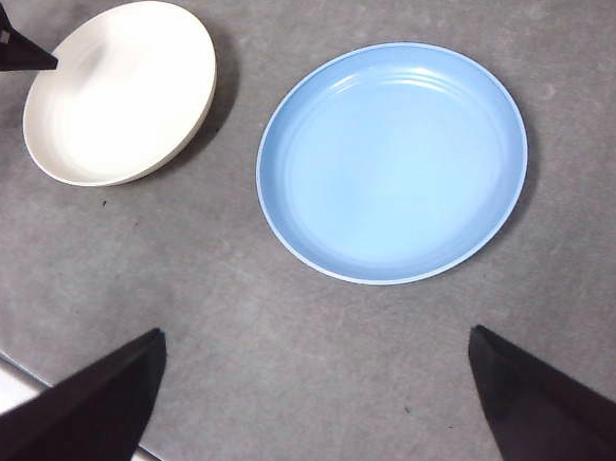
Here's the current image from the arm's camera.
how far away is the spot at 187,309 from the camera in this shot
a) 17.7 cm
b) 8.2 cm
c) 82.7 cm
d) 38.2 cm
d) 38.2 cm
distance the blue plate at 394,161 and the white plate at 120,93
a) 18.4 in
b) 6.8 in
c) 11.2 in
c) 11.2 in
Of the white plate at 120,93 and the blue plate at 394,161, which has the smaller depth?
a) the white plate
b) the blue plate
b) the blue plate
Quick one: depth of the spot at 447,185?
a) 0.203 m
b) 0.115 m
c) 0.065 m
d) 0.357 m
d) 0.357 m
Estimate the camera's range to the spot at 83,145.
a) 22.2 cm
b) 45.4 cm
b) 45.4 cm
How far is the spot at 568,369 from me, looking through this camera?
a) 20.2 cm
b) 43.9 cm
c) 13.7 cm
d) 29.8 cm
d) 29.8 cm
